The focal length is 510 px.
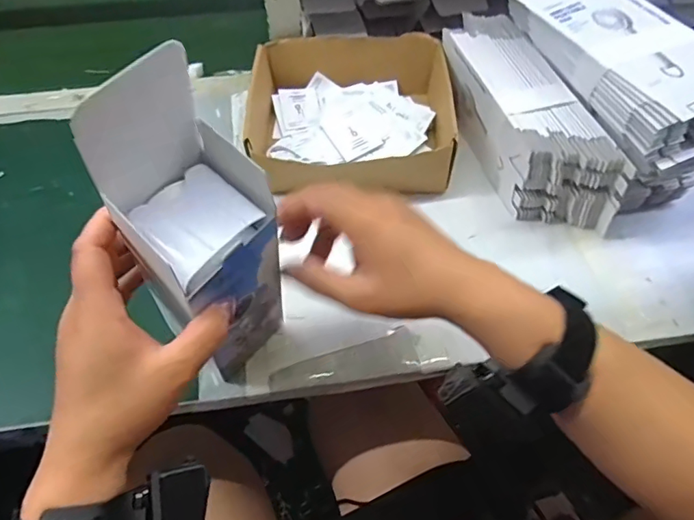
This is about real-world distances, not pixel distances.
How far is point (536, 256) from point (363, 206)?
10.58 inches

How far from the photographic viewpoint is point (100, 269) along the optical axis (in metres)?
0.28

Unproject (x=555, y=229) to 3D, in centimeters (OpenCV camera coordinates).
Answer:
(21.2, -3.1, 51.8)

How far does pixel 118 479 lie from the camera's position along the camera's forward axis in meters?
0.26

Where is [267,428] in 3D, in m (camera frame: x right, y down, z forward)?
(-0.168, 0.358, 1.080)

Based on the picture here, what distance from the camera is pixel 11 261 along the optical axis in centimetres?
49.9

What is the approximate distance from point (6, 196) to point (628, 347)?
23.65 inches

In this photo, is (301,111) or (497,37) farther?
(301,111)

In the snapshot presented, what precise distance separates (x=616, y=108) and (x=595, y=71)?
0.04 metres

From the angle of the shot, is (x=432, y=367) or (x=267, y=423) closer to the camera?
(x=432, y=367)

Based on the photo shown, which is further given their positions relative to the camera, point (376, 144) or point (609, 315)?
point (376, 144)

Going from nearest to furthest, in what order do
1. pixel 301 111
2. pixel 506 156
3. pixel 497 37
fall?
pixel 506 156 < pixel 497 37 < pixel 301 111

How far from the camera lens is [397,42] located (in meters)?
0.61

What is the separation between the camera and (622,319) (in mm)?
463

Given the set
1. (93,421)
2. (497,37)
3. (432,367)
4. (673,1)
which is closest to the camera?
(93,421)

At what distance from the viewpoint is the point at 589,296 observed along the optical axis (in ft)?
1.55

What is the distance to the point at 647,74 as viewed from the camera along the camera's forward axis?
42.6 cm

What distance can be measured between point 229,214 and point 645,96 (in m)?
0.35

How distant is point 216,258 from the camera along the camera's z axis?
278 mm

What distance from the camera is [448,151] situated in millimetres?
501

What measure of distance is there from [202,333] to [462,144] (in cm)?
41.1

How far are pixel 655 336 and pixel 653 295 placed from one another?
1.66 inches

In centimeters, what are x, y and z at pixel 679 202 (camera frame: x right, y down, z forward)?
(34.6, -5.9, 53.0)
